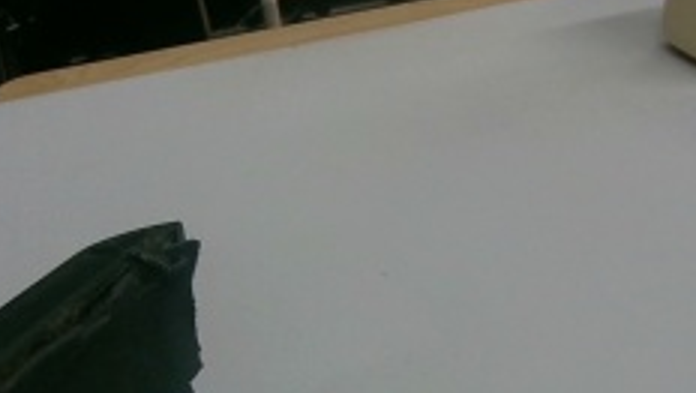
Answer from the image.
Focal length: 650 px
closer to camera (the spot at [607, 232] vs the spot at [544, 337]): The spot at [544, 337].
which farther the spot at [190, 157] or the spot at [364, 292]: The spot at [190, 157].
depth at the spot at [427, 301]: 24 cm.
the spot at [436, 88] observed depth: 38 cm.
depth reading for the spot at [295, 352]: 23 cm.
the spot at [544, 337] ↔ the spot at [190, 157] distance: 21 cm.
